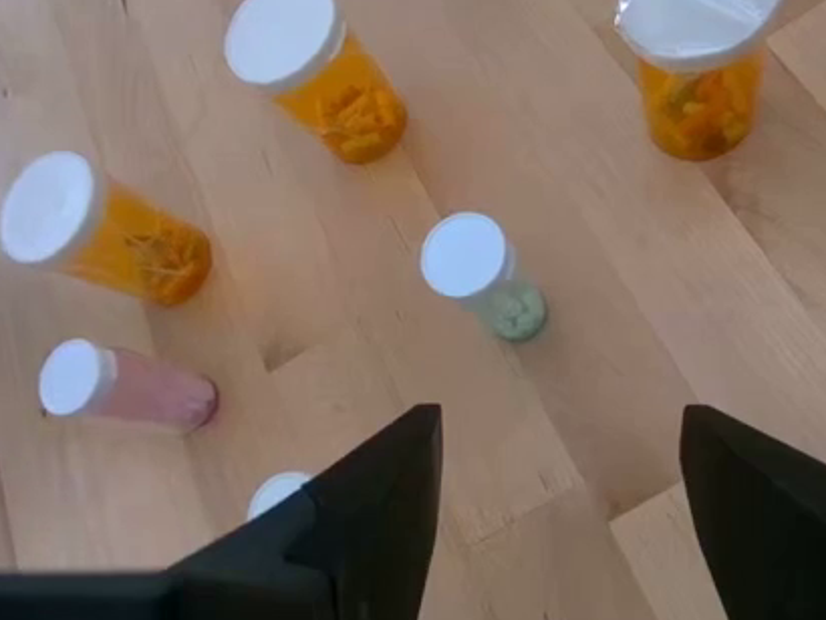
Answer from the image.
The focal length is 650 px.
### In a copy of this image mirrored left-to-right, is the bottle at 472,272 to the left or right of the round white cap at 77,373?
left

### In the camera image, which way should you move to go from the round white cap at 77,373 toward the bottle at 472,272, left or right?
right

